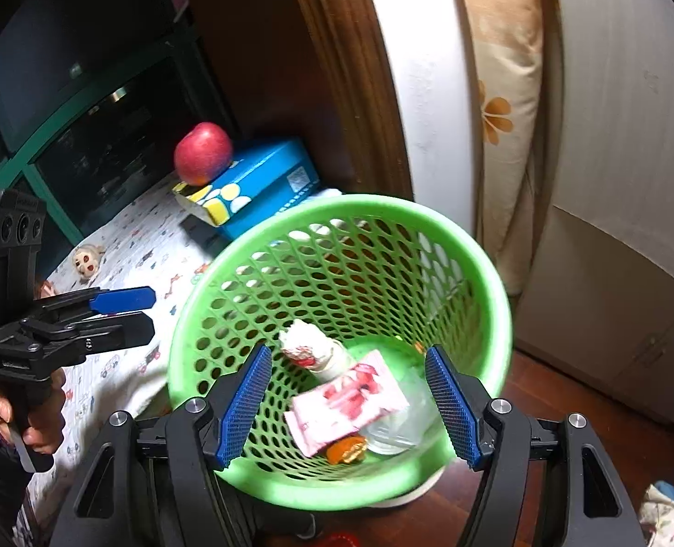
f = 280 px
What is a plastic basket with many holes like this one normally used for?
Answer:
It is normally used for holding laundry, rubbish or other household items.
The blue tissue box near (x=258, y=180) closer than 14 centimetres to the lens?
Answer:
No.
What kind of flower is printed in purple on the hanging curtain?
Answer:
The flower is orange, not purple
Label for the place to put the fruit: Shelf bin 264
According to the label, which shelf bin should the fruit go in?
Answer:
The fruit should go in shelf bin 264.
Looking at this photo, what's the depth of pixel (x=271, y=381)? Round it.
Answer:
About 33 centimetres.
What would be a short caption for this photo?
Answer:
Robot gripper over a basket of wrappers
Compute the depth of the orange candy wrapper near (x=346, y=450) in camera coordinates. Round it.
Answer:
About 25 centimetres.
